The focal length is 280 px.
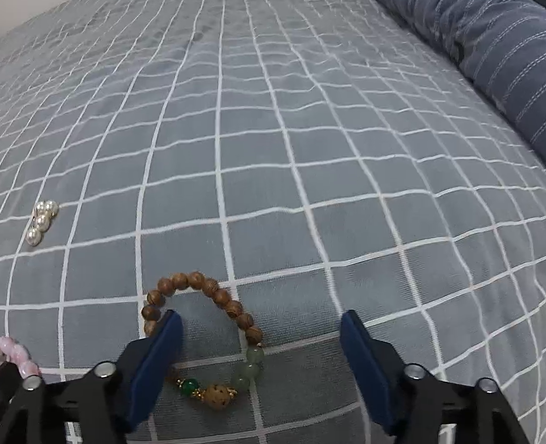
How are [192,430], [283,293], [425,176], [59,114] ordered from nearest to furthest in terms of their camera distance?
[192,430] < [283,293] < [425,176] < [59,114]

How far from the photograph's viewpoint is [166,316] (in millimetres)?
98

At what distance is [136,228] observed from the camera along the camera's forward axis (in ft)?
0.471

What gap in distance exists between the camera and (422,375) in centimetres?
6.4

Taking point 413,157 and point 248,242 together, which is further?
point 413,157

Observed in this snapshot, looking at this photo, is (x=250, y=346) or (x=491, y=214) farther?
(x=491, y=214)

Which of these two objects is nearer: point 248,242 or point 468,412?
point 468,412

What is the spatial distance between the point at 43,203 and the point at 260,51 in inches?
11.81

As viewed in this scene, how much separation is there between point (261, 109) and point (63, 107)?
0.235 meters

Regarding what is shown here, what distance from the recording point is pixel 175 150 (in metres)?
0.182

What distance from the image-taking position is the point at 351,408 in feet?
0.334

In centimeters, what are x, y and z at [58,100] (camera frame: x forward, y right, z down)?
(24.3, -26.6, -16.2)

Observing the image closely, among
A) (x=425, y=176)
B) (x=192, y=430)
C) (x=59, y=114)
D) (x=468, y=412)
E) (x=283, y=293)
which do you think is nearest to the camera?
(x=468, y=412)

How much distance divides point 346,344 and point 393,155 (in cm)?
15.2

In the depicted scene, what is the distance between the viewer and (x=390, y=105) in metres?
0.246

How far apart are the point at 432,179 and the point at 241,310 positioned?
0.550 feet

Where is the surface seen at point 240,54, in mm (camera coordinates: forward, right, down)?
(297, -38, -210)

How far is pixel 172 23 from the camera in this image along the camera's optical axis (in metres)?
0.384

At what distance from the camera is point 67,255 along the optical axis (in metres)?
0.130

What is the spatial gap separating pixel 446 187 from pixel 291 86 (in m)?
0.170

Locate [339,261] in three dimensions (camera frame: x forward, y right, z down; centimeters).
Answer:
(14.3, 3.6, 2.1)

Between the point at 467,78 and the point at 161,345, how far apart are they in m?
0.576

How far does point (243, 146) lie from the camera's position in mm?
187
